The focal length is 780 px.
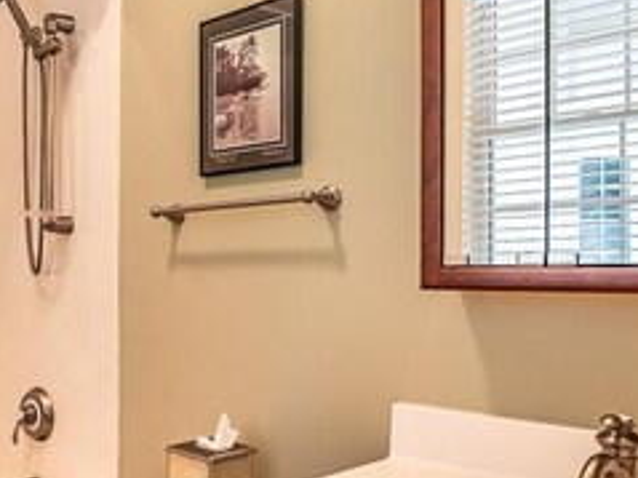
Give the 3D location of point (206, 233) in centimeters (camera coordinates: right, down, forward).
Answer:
(-28, -1, 189)

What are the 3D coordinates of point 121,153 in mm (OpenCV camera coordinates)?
(-542, -235, 2078)

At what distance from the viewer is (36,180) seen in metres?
2.32

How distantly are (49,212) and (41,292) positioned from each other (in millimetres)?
259

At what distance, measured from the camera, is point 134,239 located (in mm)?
2043

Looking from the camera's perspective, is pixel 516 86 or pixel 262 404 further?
pixel 262 404

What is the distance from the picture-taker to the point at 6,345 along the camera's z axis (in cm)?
241

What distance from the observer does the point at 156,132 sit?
2003mm

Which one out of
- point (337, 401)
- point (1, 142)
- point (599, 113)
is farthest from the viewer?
point (1, 142)

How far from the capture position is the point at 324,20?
1.71 metres

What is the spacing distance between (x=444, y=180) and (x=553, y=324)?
0.99ft

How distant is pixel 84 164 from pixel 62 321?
48 cm

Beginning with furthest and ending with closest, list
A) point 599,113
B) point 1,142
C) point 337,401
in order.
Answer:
point 1,142 → point 337,401 → point 599,113

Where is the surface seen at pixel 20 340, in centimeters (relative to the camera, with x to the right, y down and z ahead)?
(-96, 33, 236)

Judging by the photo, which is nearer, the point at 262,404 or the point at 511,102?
the point at 511,102

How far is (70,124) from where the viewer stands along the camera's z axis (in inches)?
87.7

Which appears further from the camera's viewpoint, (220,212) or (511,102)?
(220,212)

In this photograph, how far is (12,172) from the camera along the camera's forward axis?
7.90 ft

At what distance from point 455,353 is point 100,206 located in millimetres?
1097

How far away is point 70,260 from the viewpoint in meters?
2.22

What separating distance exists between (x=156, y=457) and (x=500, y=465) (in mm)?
914

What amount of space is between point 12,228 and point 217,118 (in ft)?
3.17

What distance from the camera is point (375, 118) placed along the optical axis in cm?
163
